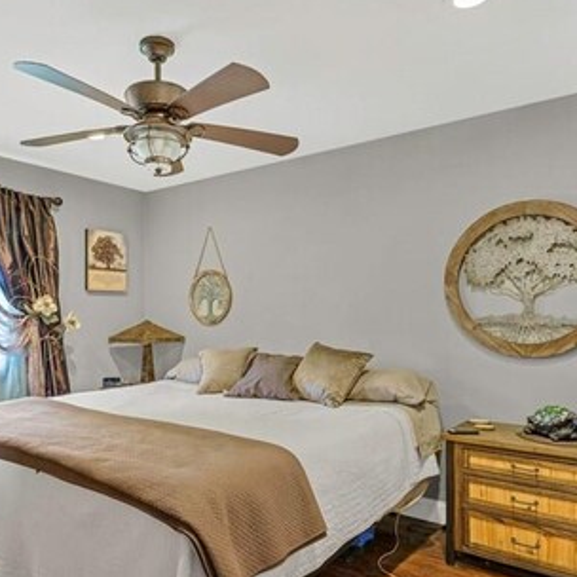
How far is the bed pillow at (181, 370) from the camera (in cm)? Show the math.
Edge pixels: (165, 375), (201, 374)
Physical size ≈ 29.8 cm
Apparent size = sqrt((201 - 165)^2 + (375 - 374)^2) = 36 px
Focal length ≈ 520 px
Distance from the camera = focal length * physical size / apparent size = 520 * 29.8 / 36 = 430.4 cm
